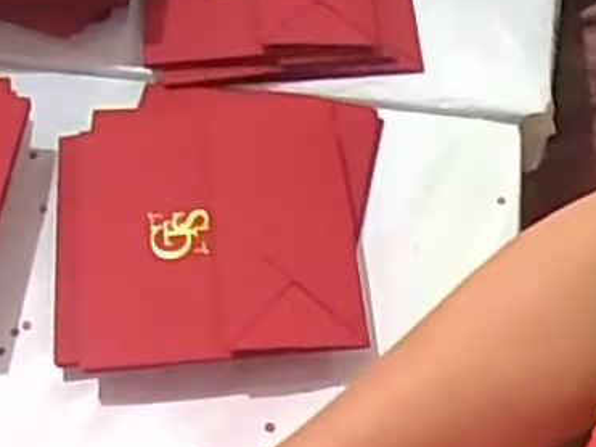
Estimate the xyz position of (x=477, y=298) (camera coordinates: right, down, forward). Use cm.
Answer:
(6.3, 2.7, 35.3)

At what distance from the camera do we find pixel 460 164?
1.829ft

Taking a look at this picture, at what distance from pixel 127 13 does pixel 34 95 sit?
0.077 metres

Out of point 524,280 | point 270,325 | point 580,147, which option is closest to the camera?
point 524,280

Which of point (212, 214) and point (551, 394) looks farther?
point (212, 214)

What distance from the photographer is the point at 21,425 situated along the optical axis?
0.473 m

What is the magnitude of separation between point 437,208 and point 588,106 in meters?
0.282

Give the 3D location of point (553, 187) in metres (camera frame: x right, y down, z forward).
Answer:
(0.206, -0.029, 0.810)

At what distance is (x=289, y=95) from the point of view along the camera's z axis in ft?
1.906

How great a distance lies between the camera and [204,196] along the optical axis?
0.509m

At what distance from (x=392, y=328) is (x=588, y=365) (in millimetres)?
160

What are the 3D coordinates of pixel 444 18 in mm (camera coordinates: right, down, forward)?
(90, -127, 614)

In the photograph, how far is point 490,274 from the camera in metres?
0.357

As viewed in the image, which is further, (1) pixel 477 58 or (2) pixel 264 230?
(1) pixel 477 58

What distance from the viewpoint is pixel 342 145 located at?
0.553 meters

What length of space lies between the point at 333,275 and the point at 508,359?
0.525 feet

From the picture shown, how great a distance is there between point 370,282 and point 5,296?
0.193 m

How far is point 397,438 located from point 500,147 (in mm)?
267

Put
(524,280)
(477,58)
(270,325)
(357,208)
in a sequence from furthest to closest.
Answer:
(477,58)
(357,208)
(270,325)
(524,280)

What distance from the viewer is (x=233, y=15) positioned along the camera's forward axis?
0.592m

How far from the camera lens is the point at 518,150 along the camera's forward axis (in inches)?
22.40

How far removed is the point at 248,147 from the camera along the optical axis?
538 mm

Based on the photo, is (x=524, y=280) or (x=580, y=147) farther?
(x=580, y=147)
